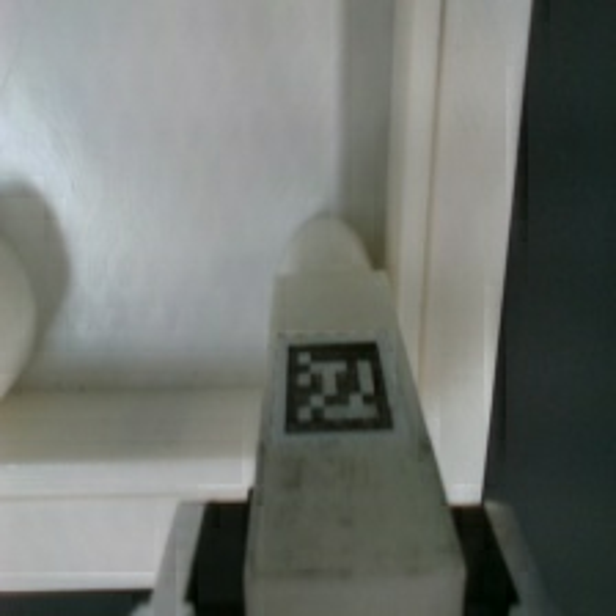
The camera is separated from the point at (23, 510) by 13.3 centimeters.
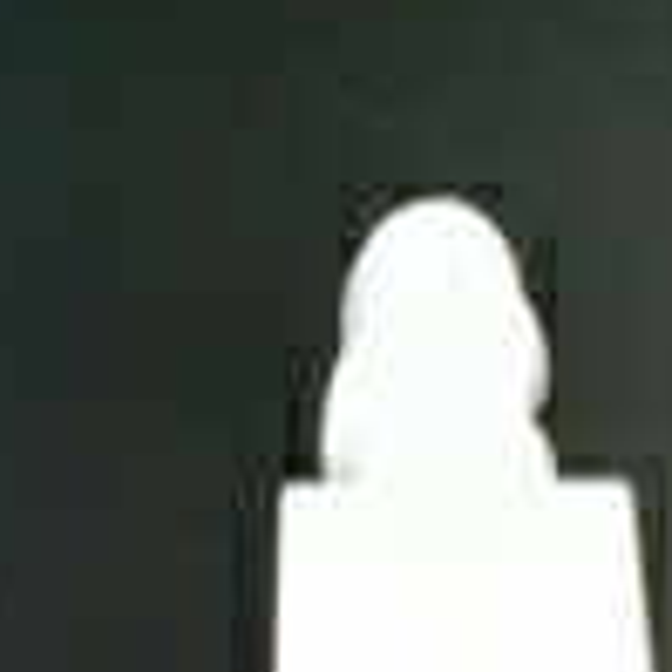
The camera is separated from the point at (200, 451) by 13.3 centimeters.
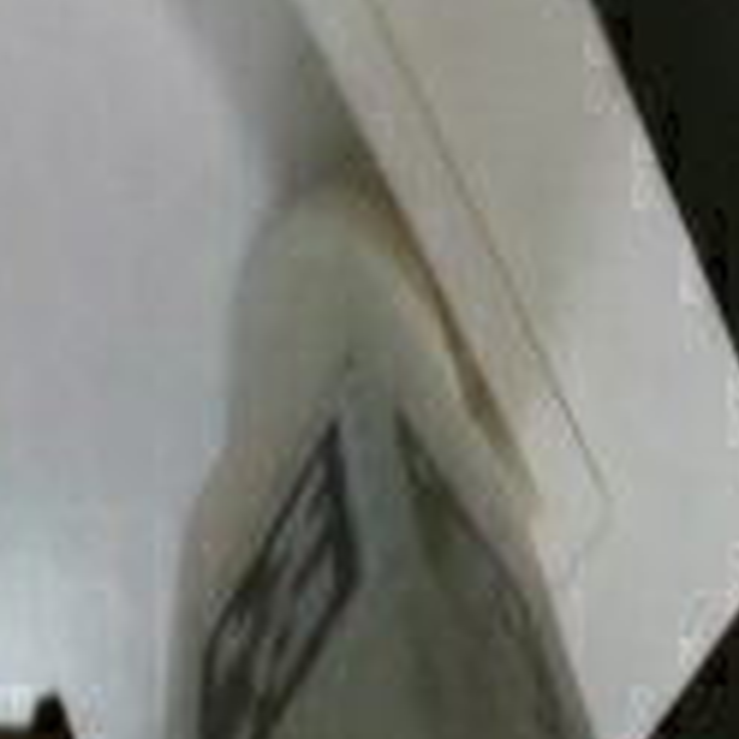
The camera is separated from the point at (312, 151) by 14.2 centimeters.
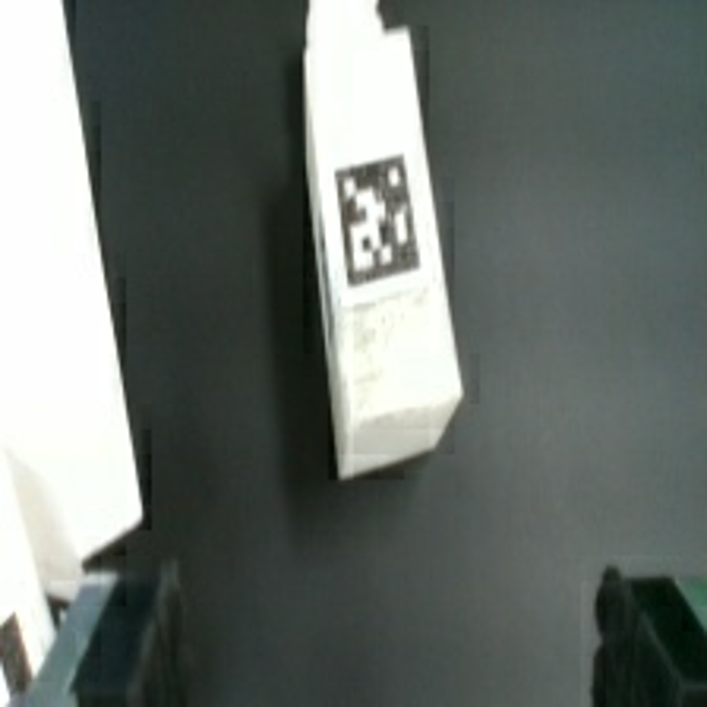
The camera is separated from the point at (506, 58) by 18.4 centimeters.
